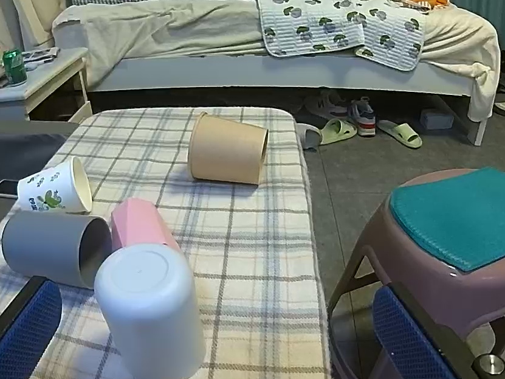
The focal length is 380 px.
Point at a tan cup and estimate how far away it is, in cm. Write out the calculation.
Location: (228, 149)
Opposite edges: (189, 144), (264, 157)
Span in pixels = √((264 - 189)² + (157 - 144)²) = 76 px
Actual span ≈ 9.1 cm
Distance = focal length · actual span / span in pixels = 380 · 9.1 / 76 = 45.5 cm
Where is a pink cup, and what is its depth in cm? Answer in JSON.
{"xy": [137, 224], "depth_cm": 33.9}
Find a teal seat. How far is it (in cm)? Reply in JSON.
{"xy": [461, 233], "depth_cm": 43.3}
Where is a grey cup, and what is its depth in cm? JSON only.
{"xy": [54, 248], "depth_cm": 31.1}
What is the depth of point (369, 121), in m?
1.552
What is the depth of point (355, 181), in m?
1.312
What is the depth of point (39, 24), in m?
1.391
